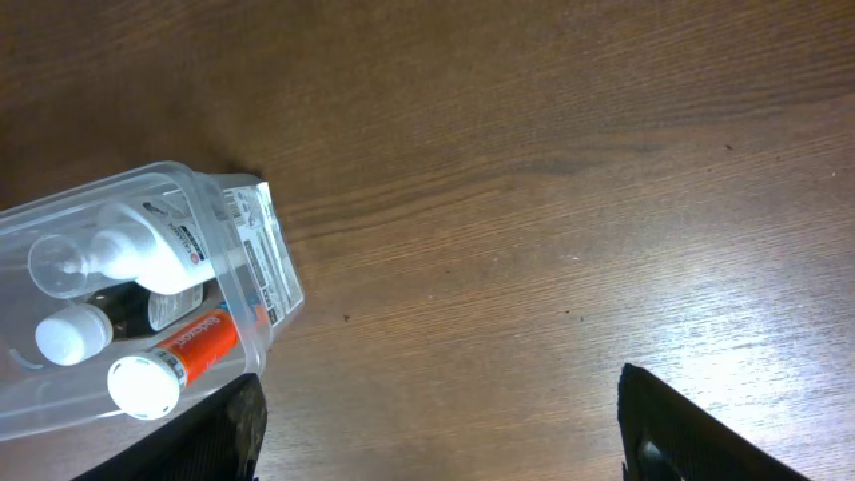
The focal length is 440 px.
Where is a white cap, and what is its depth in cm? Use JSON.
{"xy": [72, 333], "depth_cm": 23.0}
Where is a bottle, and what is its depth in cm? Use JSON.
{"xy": [126, 313], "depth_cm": 26.3}
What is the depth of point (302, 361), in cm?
34.9
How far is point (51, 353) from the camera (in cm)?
23.5
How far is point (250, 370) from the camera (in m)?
0.237
